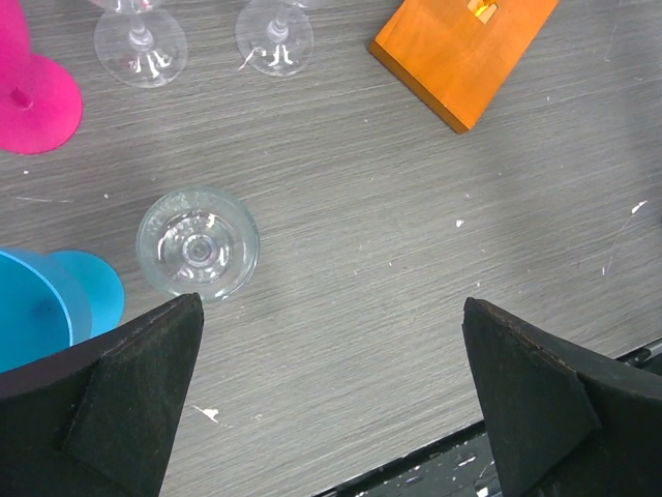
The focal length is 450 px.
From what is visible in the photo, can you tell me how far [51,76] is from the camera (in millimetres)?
332

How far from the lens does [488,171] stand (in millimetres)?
438

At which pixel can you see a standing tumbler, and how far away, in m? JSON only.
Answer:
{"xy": [198, 243], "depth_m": 0.261}

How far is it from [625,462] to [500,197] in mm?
406

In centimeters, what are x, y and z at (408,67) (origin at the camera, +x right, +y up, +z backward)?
(6.9, 16.0, -39.5)

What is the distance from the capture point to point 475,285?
43.1 cm

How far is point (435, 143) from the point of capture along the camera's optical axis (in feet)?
1.388

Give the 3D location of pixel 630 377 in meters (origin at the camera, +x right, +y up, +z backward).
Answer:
(0.054, -0.023, -0.079)

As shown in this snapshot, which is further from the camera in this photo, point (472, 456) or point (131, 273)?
point (472, 456)

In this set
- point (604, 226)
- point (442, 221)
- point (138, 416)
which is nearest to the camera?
point (138, 416)

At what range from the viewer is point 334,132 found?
1.298 ft

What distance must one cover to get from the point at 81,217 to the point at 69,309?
0.170m

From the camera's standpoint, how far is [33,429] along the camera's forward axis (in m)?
0.068

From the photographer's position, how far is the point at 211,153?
366 millimetres

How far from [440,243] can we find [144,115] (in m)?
0.278

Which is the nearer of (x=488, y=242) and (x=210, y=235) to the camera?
(x=210, y=235)

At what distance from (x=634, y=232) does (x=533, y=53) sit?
228 millimetres

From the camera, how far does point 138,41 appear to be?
1.151ft
